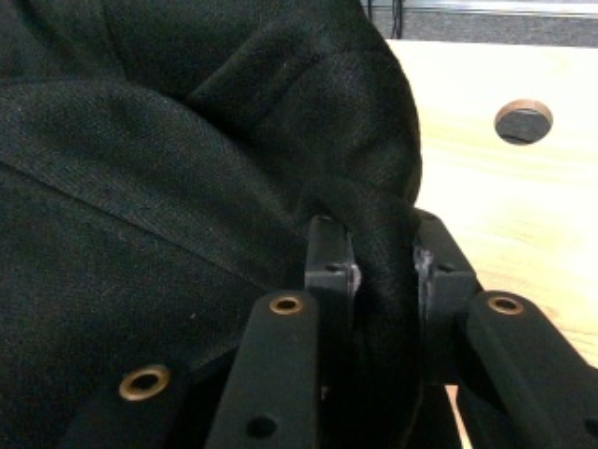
- Estimate the real-world distance between the spot at (402, 333) and the spot at (393, 231).
- 23mm
- Estimate the real-world distance between the spot at (522, 113) and the spot at (585, 227).
- 120mm
- Estimate the real-world distance between the spot at (395, 307) and the spot at (535, 333).
- 28mm
- Is the spot at (535, 333) farther from the camera than the spot at (585, 227), or is it the other way around?
- the spot at (585, 227)
- Tell me the distance from the camera to the spot at (395, 307).
- 83mm
- How much distance separates the camera from the spot at (402, 333)?
- 82mm
